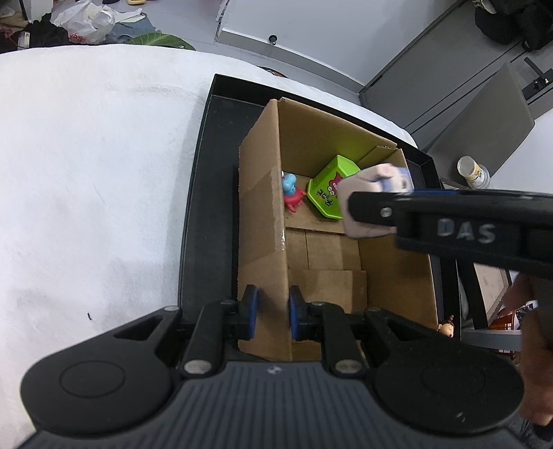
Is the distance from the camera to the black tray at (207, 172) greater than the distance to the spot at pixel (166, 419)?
Yes
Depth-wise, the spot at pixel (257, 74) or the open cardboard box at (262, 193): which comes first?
The open cardboard box at (262, 193)
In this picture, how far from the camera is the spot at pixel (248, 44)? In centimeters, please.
Around 106.9 centimeters
